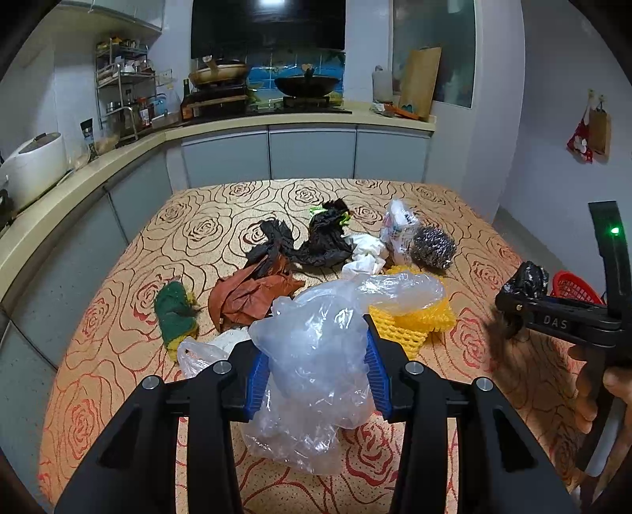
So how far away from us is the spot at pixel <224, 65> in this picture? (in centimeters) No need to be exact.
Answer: 74
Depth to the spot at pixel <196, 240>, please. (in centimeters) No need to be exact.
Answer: 33
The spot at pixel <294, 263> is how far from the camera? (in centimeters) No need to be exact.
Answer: 29
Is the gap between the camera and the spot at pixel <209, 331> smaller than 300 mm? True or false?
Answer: True
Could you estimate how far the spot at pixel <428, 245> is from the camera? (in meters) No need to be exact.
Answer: 0.27
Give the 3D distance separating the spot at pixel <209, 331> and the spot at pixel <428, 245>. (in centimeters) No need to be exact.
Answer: 26
